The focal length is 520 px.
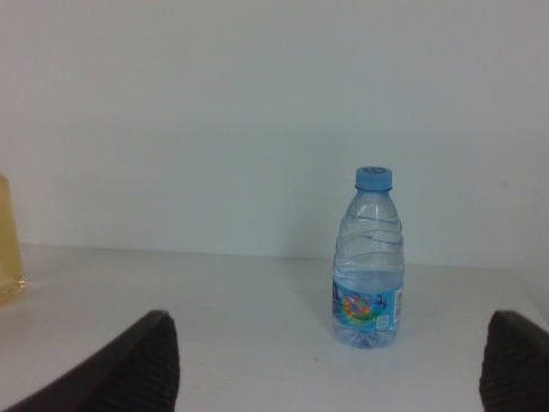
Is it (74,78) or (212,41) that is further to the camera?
(74,78)

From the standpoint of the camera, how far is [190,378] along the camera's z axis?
17.52 inches

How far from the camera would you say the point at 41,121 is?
0.671 m

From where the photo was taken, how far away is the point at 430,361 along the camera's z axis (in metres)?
0.465

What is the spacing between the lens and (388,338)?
47.7cm

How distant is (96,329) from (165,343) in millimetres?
444

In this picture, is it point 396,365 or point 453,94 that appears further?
point 453,94

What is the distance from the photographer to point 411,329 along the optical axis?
1.692 ft

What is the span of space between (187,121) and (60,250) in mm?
240

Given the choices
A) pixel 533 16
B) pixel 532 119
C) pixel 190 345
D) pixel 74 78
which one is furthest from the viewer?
pixel 74 78

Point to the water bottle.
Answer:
[367,258]

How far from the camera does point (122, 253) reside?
691 mm

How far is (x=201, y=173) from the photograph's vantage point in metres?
0.663

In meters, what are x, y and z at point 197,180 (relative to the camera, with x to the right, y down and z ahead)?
(-0.098, -0.033, 0.667)

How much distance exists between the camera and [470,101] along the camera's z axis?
0.587 metres

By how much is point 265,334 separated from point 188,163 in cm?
25.8

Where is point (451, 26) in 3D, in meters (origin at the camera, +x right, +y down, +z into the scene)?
(0.195, -0.197, 0.563)

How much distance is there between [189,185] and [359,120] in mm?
231
